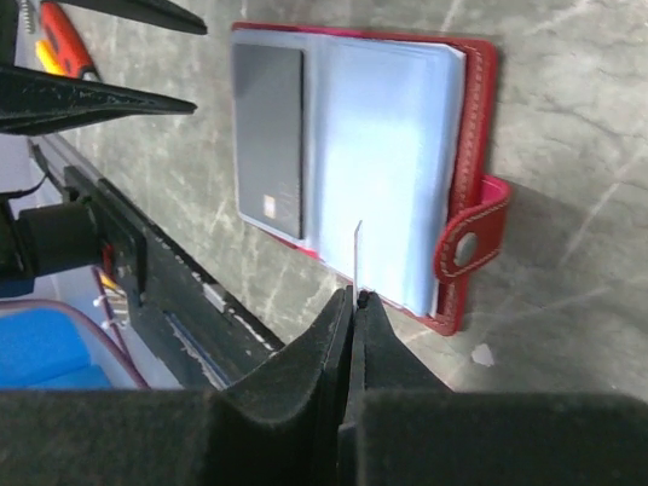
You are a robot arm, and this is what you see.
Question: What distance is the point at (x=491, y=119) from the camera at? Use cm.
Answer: Its depth is about 16.2 cm.

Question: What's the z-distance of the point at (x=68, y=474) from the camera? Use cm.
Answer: Close to 3.2 cm.

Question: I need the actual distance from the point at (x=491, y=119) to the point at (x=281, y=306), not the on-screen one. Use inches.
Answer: Roughly 6.8 in.

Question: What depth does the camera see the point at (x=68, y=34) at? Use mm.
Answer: The depth is 471 mm.

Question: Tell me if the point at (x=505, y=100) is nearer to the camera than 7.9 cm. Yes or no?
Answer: No

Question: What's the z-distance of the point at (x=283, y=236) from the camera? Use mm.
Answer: The depth is 260 mm.

